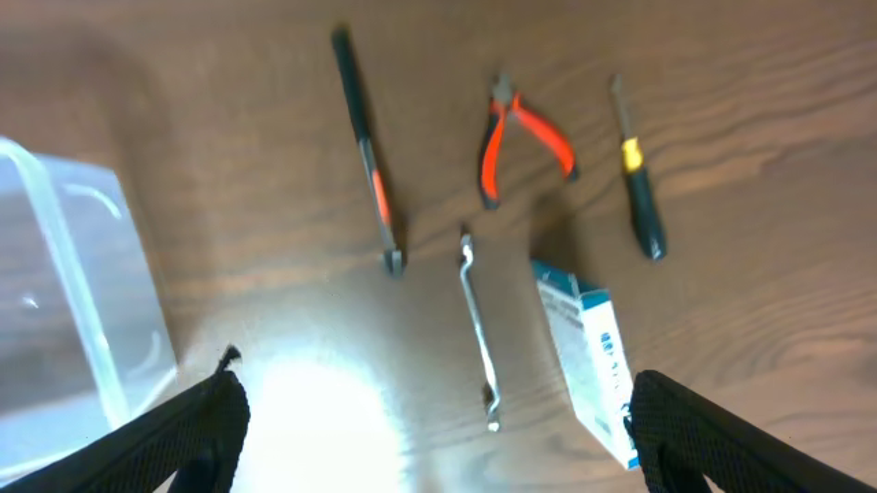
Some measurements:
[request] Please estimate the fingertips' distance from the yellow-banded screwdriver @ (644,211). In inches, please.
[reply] Around 12.3in to the yellow-banded screwdriver @ (644,211).
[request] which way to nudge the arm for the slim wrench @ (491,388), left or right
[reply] Right.
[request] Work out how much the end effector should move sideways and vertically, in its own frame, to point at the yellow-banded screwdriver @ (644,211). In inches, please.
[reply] Move the gripper 6.5in right and 2.0in down.
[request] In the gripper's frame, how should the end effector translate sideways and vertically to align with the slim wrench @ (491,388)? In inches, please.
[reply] Go 1.8in right and 7.6in down.
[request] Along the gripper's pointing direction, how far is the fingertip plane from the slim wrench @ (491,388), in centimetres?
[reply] The slim wrench @ (491,388): 21.7cm.
